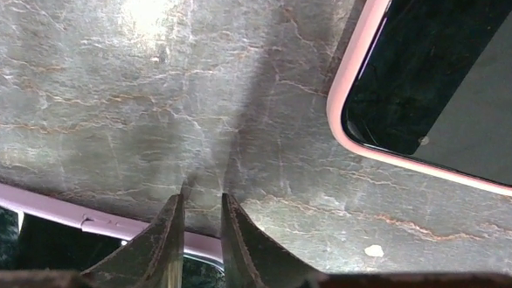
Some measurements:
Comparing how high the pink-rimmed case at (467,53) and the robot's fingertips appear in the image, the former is higher.
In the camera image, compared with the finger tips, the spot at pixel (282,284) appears lower.
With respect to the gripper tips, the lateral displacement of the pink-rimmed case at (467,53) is 72 millimetres to the right.
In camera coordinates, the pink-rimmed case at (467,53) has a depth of 100 millimetres.
